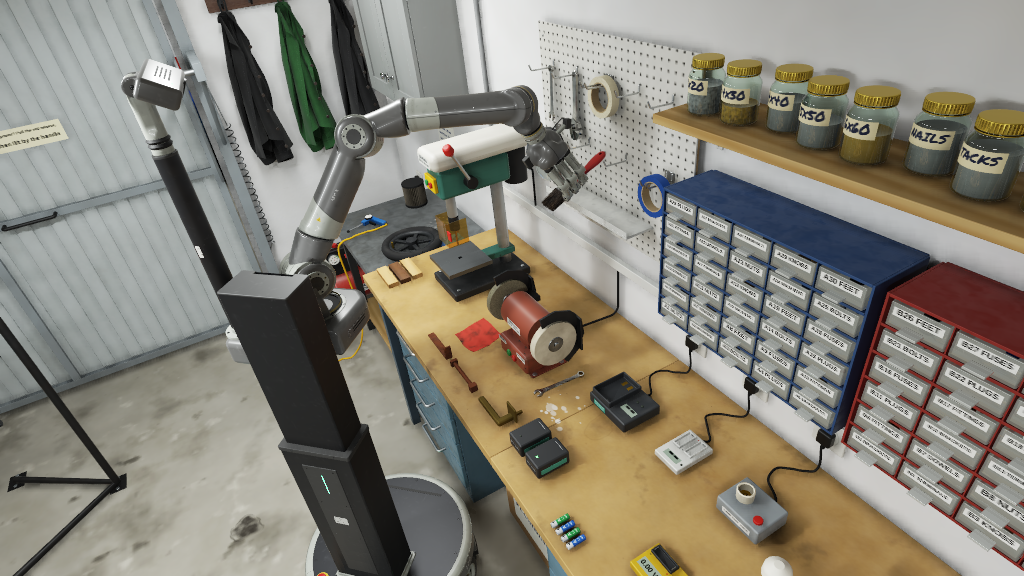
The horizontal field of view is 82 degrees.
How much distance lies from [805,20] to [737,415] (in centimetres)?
100.3

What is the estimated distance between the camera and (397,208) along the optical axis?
3238 mm

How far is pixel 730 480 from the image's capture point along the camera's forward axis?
1.463 metres

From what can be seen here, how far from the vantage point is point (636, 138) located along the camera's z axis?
5.289 ft

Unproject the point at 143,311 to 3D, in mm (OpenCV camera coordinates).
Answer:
(-2158, 138, 3448)

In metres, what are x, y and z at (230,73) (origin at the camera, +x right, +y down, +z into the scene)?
(-1.453, -1.107, 3.040)

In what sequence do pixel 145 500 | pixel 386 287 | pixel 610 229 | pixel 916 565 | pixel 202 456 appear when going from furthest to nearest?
pixel 202 456 → pixel 145 500 → pixel 386 287 → pixel 610 229 → pixel 916 565

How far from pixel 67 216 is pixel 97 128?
0.498 metres

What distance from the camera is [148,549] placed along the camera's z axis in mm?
2489

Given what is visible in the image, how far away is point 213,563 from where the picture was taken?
2.404 meters

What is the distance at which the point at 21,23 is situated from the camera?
263.4 centimetres

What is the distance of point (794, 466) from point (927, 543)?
298 mm

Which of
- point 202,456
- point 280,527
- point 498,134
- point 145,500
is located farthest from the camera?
point 202,456

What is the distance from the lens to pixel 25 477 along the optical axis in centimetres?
285.6

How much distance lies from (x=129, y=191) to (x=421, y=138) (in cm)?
156.3

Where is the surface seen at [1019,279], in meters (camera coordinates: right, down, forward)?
(0.809, -0.014, 0.939)

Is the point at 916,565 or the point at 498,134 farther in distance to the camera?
the point at 498,134

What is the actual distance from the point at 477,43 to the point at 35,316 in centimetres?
280.3

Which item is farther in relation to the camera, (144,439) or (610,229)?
(144,439)

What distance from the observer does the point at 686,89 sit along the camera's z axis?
138.7 cm

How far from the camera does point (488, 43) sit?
221.4 centimetres

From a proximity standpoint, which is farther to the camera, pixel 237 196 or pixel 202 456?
pixel 237 196

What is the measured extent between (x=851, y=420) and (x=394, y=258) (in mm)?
2039
